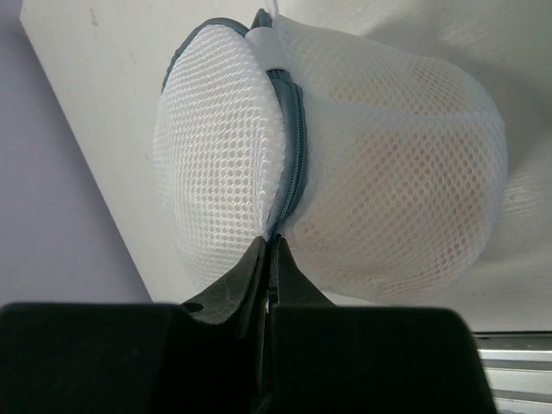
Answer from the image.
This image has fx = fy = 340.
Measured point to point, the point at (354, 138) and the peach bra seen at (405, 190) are 3 centimeters apart.
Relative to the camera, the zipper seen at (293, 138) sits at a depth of 13 centimeters.
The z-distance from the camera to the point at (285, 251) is 12 centimeters.
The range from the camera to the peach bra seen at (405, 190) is 14 centimeters.
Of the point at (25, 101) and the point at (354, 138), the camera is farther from the point at (25, 101).
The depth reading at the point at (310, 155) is 13 centimeters.
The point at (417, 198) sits 15 centimeters from the camera.
